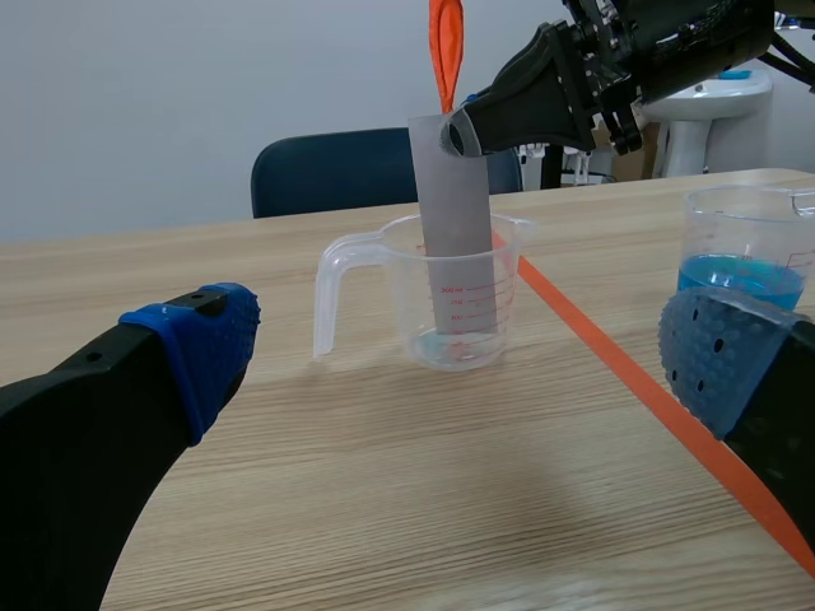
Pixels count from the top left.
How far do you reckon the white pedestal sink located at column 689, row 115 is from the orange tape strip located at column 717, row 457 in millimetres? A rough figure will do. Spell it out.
one thousand five hundred eighty-nine millimetres
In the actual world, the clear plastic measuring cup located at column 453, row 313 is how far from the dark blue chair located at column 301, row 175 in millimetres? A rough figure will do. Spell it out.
five hundred two millimetres
